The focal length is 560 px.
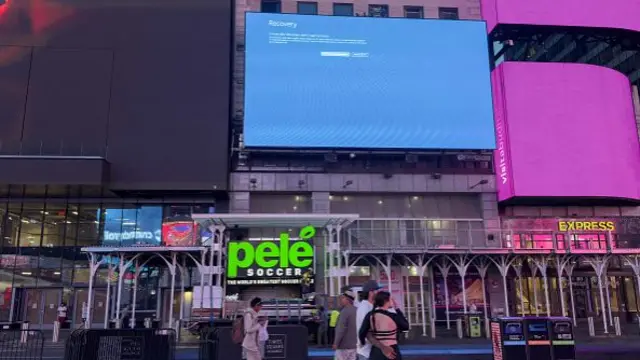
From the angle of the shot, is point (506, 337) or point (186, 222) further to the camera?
point (186, 222)

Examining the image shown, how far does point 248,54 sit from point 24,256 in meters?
15.3

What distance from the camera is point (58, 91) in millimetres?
28375

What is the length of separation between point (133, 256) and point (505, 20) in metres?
23.7

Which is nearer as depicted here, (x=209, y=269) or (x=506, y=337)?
(x=506, y=337)

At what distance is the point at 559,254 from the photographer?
2612cm

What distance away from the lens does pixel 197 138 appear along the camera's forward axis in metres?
28.5

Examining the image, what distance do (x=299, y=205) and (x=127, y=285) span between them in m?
9.47

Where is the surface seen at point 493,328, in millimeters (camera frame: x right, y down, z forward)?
(4077, 3490, 13117)

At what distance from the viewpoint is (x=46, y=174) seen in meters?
26.3

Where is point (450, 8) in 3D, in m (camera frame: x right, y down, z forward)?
(7.90, -10.39, 33.81)

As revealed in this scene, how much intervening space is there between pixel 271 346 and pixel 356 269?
16.3 meters

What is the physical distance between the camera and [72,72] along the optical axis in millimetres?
28578

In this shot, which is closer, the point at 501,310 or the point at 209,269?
the point at 209,269

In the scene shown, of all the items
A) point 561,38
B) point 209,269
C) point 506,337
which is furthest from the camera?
point 561,38

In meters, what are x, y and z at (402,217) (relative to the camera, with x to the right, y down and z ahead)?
(4.45, 2.02, 30.12)

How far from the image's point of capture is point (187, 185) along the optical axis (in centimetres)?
2788

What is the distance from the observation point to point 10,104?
92.3 feet

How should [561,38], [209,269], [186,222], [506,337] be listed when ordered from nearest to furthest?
[506,337] → [209,269] → [186,222] → [561,38]

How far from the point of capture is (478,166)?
102 ft

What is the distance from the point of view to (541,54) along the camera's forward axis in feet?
131

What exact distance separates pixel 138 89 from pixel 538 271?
23.2 m

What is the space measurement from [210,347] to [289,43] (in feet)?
69.9
